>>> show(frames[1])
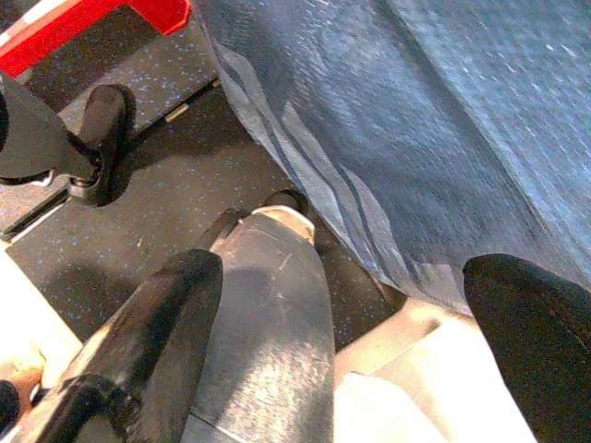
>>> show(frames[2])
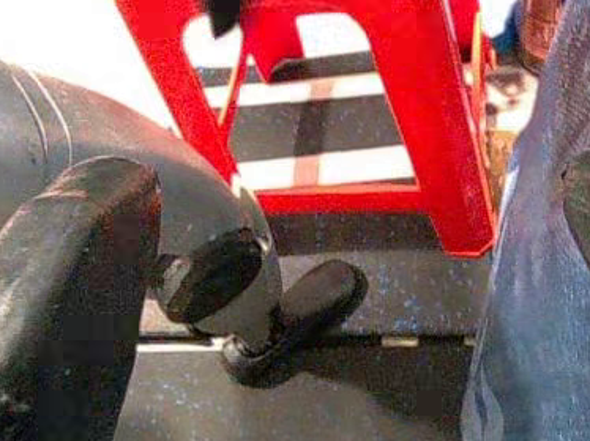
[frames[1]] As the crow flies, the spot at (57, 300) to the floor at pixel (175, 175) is 11.9 in.
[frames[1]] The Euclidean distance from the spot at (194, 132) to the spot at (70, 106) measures 7.7 in.
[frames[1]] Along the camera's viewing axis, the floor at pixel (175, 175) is 23.8 in out.
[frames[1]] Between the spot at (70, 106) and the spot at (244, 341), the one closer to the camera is the spot at (244, 341).
